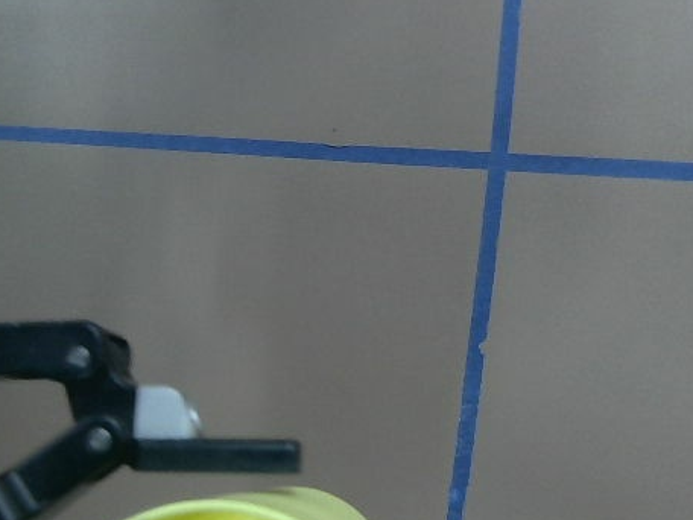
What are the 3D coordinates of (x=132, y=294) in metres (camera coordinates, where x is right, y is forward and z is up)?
(-0.136, 0.446, -0.022)

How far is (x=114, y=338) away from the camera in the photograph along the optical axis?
0.185 m

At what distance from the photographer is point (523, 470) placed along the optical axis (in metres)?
0.375

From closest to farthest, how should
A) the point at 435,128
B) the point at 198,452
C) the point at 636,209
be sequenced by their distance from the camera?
the point at 198,452 < the point at 636,209 < the point at 435,128

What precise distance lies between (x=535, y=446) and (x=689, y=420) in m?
0.078

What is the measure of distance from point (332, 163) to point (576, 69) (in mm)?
148

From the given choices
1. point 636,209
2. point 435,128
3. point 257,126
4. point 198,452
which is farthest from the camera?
point 257,126

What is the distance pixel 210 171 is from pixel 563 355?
0.237 meters

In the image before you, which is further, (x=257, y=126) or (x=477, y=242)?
(x=257, y=126)

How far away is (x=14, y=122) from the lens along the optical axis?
0.485 m

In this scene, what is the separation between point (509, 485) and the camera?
1.232 feet

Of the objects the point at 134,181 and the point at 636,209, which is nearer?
the point at 636,209

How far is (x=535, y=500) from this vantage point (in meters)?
0.371

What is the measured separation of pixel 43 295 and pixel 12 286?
0.025m

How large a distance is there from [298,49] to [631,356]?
10.35 inches

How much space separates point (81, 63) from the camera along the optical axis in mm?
475

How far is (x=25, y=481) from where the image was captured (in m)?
0.170

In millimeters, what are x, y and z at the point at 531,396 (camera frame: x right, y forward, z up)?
(100, 378, -73)

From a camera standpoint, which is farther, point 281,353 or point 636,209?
point 281,353

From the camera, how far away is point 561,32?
394 millimetres

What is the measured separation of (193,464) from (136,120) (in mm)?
339

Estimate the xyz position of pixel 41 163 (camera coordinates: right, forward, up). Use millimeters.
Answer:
(-206, 475, 65)

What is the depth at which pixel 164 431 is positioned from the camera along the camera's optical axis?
0.173 meters
